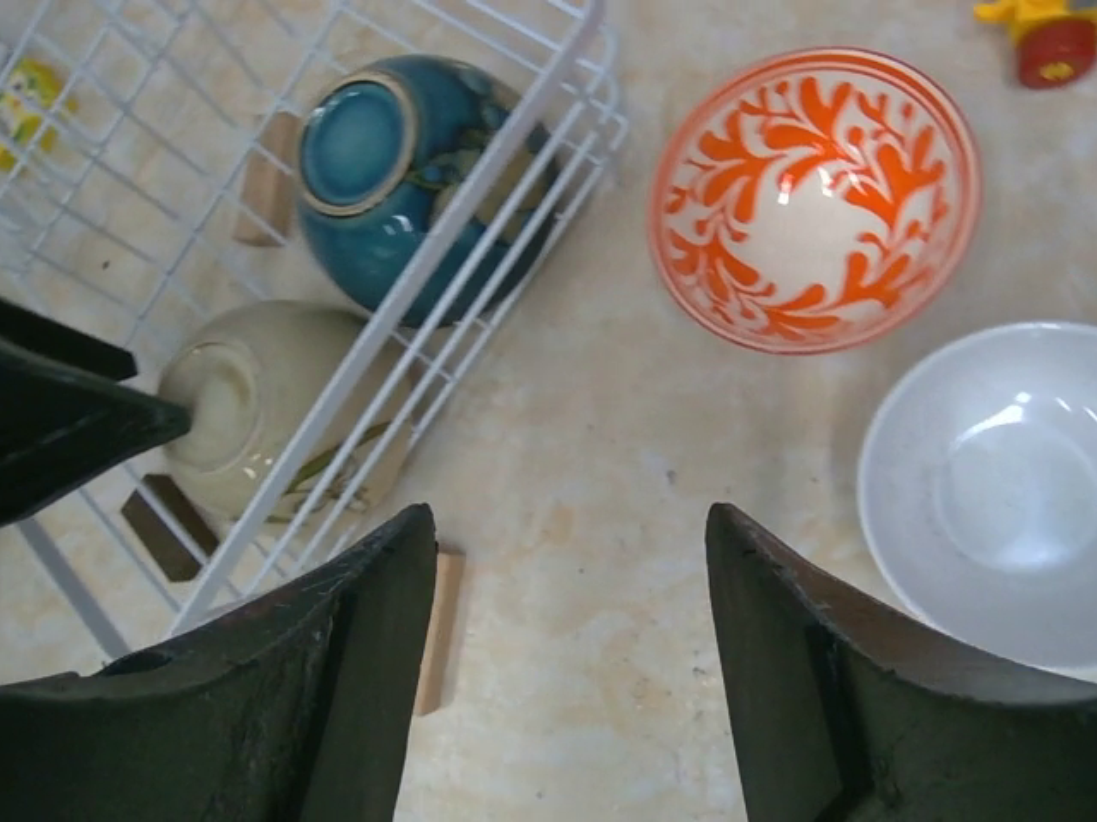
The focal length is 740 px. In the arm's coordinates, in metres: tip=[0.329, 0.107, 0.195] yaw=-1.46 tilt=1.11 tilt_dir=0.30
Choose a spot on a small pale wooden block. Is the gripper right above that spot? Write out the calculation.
Small pale wooden block: at (264, 178)
Going straight down, the gripper lands at: (727, 544)
Gap right in the picture ≈ -0.248 m
Gap up in the picture ≈ 0.205 m
Picture right, in the arm's axes = (cos(yaw), sin(yaw)) = (cos(-1.46), sin(-1.46)) = (0.111, -0.994)
Picture up, in the arm's axes = (-sin(yaw), cos(yaw)) = (0.994, 0.111)
Move = gap right * picture right + gap up * picture up = -0.248 * (0.111, -0.994) + 0.205 * (0.994, 0.111) = (0.176, 0.269) m
New position = tip + move = (0.329, 0.107) + (0.176, 0.269) = (0.505, 0.376) m
Length of the move = sqrt(0.176^2 + 0.269^2) = 0.321 m
Lined up (within 0.02 m)? 0.321 >= 0.02, so no
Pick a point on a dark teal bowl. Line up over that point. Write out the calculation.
Dark teal bowl: at (400, 129)
Going straight down, the gripper lands at: (727, 544)
Gap right in the picture ≈ -0.103 m
Gap up in the picture ≈ 0.157 m
Picture right, in the arm's axes = (cos(yaw), sin(yaw)) = (cos(-1.46), sin(-1.46)) = (0.111, -0.994)
Picture up, in the arm's axes = (-sin(yaw), cos(yaw)) = (0.994, 0.111)
Move = gap right * picture right + gap up * picture up = -0.103 * (0.111, -0.994) + 0.157 * (0.994, 0.111) = (0.145, 0.120) m
New position = tip + move = (0.329, 0.107) + (0.145, 0.120) = (0.474, 0.227) m
Length of the move = sqrt(0.145^2 + 0.120^2) = 0.188 m
Already lined up (within 0.02 m)? 0.188 >= 0.02, so no
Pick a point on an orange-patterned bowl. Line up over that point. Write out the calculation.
Orange-patterned bowl: at (818, 189)
Going straight down, the gripper lands at: (727, 544)
Gap right in the picture ≈ 0.047 m
Gap up in the picture ≈ 0.144 m
Picture right, in the arm's axes = (cos(yaw), sin(yaw)) = (cos(-1.46), sin(-1.46)) = (0.111, -0.994)
Picture up, in the arm's axes = (-sin(yaw), cos(yaw)) = (0.994, 0.111)
Move = gap right * picture right + gap up * picture up = 0.047 * (0.111, -0.994) + 0.144 * (0.994, 0.111) = (0.148, -0.031) m
New position = tip + move = (0.329, 0.107) + (0.148, -0.031) = (0.477, 0.076) m
Length of the move = sqrt(0.148^2 + (-0.031)^2) = 0.151 m
Already lined up (within 0.02 m)? 0.151 >= 0.02, so no
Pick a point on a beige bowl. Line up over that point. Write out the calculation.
Beige bowl: at (249, 375)
Going straight down, the gripper lands at: (727, 544)
Gap right in the picture ≈ -0.176 m
Gap up in the picture ≈ 0.067 m
Picture right, in the arm's axes = (cos(yaw), sin(yaw)) = (cos(-1.46), sin(-1.46)) = (0.111, -0.994)
Picture up, in the arm's axes = (-sin(yaw), cos(yaw)) = (0.994, 0.111)
Move = gap right * picture right + gap up * picture up = -0.176 * (0.111, -0.994) + 0.067 * (0.994, 0.111) = (0.047, 0.182) m
New position = tip + move = (0.329, 0.107) + (0.047, 0.182) = (0.376, 0.289) m
Length of the move = sqrt(0.047^2 + 0.182^2) = 0.188 m
Already lined up (within 0.02 m)? 0.188 >= 0.02, so no
